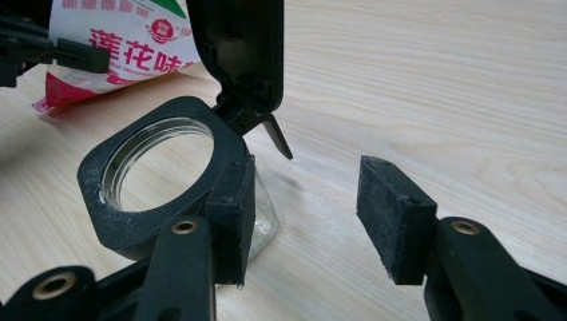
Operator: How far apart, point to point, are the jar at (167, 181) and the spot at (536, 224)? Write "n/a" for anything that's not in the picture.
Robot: approx 25.1 centimetres
